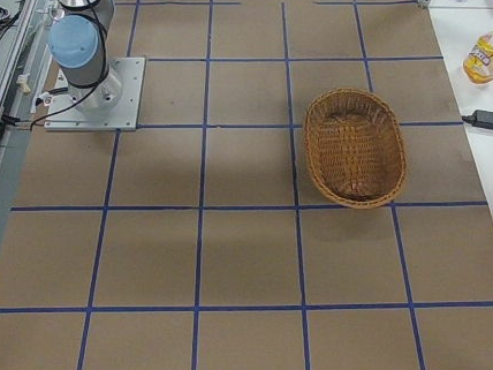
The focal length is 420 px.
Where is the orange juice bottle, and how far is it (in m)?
(490, 52), 1.259 m
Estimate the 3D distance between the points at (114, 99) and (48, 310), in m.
0.563
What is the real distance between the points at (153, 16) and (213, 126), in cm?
47.5
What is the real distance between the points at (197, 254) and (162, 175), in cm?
23.2
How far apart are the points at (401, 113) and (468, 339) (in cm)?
58.4
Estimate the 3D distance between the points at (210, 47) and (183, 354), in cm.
86.2
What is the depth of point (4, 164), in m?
2.042
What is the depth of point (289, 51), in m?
1.309
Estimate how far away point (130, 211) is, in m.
1.059
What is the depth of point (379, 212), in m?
1.053
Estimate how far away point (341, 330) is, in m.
0.920
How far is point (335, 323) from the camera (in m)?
0.929
